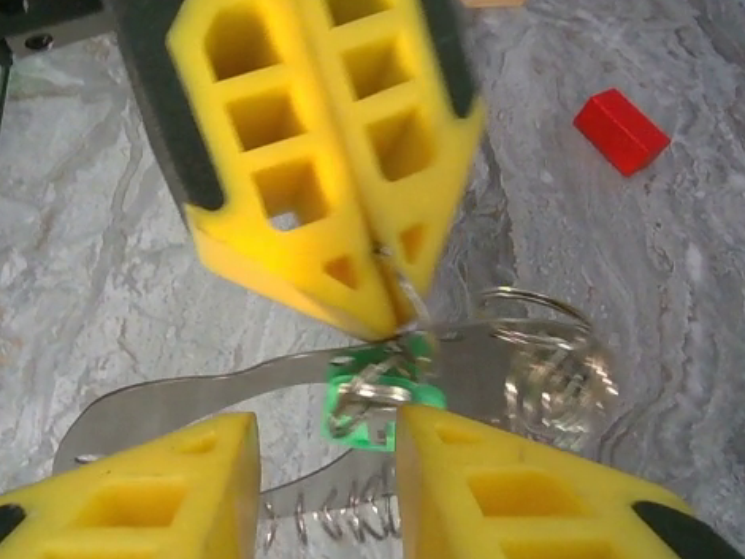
Tell me the sideways offset of the green key at x=370, y=399 relative to the end effector.
-> 0.7 centimetres to the right.
tcp to the green key at x=370, y=399 along the approach axis, how far
-> 1.2 centimetres.
